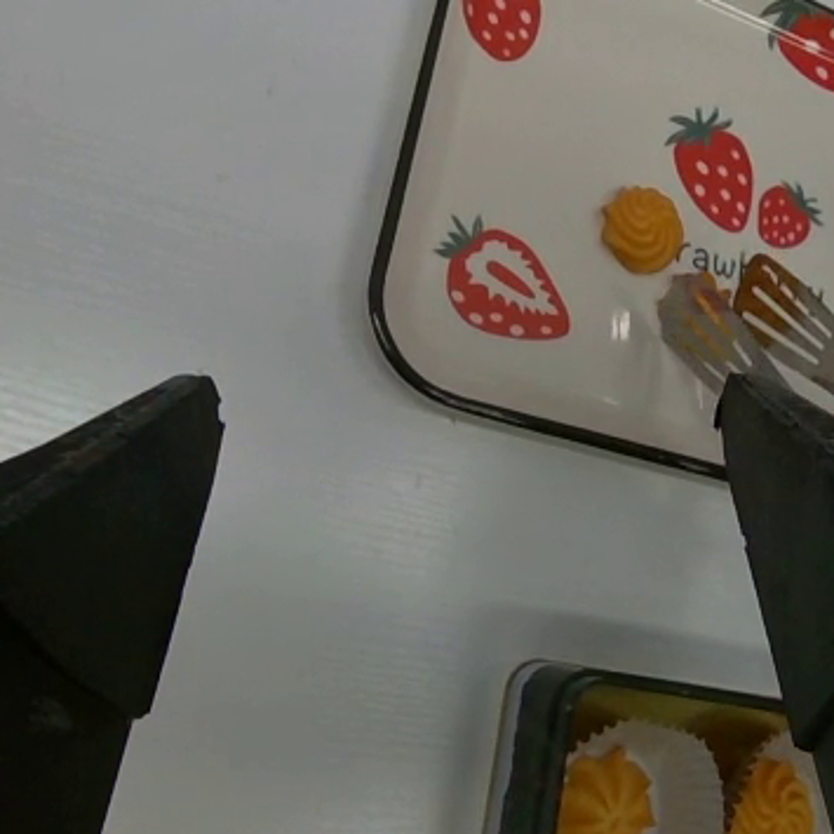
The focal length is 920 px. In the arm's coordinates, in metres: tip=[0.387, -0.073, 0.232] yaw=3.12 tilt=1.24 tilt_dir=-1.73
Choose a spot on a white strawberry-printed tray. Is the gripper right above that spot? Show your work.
White strawberry-printed tray: pixel (604, 55)
Spot straight below the gripper: (267, 504)
Gap right in the picture ≈ 0.142 m
Gap up in the picture ≈ 0.217 m
Picture right, in the arm's axes = (cos(yaw), sin(yaw)) = (cos(3.12), sin(3.12)) = (-1.000, 0.022)
Picture up, in the arm's axes = (-sin(yaw), cos(yaw)) = (-0.022, -1.000)
Move = gap right × picture right + gap up × picture up = 0.142 × (-1.000, 0.022) + 0.217 × (-0.022, -1.000) = (-0.147, -0.214) m
Goal = tip + move = (0.387, -0.073) + (-0.147, -0.214) = (0.240, -0.287) m
Distance to move = √((-0.147)² + (-0.214)²) = 0.260 m
Lined up (within 0.02 m)? 0.260 ≥ 0.02, so no
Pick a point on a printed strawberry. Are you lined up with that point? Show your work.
Printed strawberry: pixel (501, 287)
Spot straight below the gripper: (267, 504)
Gap right in the picture ≈ 0.091 m
Gap up in the picture ≈ 0.094 m
Picture right, in the arm's axes = (cos(yaw), sin(yaw)) = (cos(3.12), sin(3.12)) = (-1.000, 0.022)
Picture up, in the arm's axes = (-sin(yaw), cos(yaw)) = (-0.022, -1.000)
Move = gap right × picture right + gap up × picture up = 0.091 × (-1.000, 0.022) + 0.094 × (-0.022, -1.000) = (-0.093, -0.092) m
Goal = tip + move = (0.387, -0.073) + (-0.093, -0.092) = (0.294, -0.165) m
Distance to move = √((-0.093)² + (-0.092)²) = 0.131 m
Lined up (within 0.02 m)? 0.131 ≥ 0.02, so no
